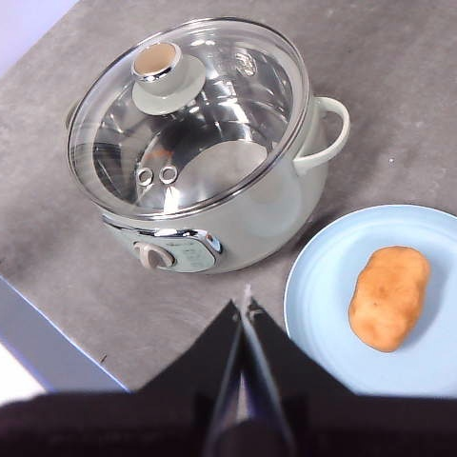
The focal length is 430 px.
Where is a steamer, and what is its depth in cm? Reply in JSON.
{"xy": [218, 205], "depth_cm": 34.8}
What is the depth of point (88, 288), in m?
0.508
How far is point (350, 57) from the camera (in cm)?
56.5
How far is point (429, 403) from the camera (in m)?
0.058
